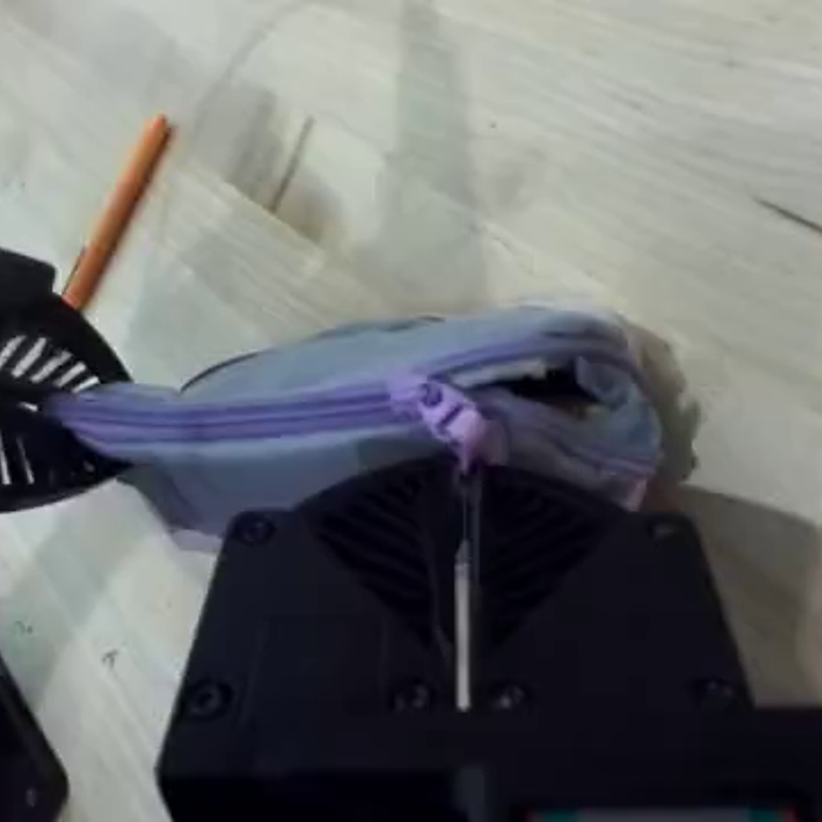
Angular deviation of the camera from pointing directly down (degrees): 38
